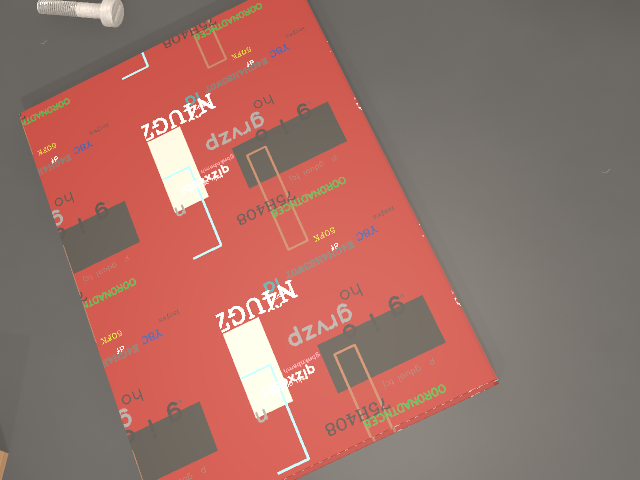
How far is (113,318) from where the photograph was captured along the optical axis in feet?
1.650

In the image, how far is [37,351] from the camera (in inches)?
20.35

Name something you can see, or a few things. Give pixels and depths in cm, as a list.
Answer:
- bolt (86,10): 56.9 cm

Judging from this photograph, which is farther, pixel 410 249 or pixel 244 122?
pixel 244 122

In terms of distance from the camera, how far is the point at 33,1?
0.593 m

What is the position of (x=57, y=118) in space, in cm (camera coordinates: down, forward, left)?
(-6.1, 55.0, 13.2)

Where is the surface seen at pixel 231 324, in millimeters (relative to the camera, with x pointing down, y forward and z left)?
(38, 489, 40)

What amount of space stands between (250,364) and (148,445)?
0.186 ft

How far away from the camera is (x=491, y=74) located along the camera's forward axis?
20.31 inches

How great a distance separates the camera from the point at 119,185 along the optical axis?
52.8 centimetres

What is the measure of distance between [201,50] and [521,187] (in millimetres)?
174

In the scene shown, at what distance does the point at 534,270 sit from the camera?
47.7cm

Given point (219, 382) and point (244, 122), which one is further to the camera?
point (244, 122)

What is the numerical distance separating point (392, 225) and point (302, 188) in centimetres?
4.7

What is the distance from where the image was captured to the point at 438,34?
0.530m

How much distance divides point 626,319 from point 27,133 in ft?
0.997

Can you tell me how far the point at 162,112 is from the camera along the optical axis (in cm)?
53.7
